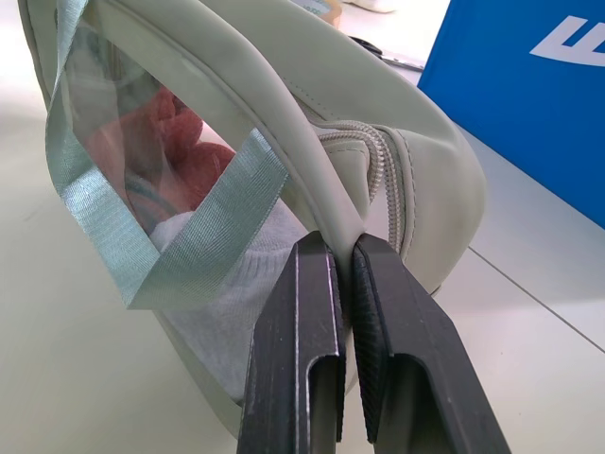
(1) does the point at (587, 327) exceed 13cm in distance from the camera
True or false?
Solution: True.
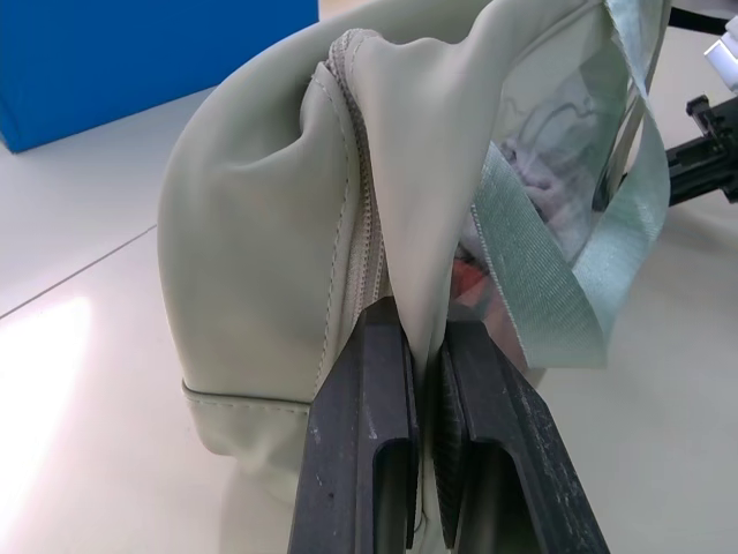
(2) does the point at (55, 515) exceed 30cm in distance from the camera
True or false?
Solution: False.
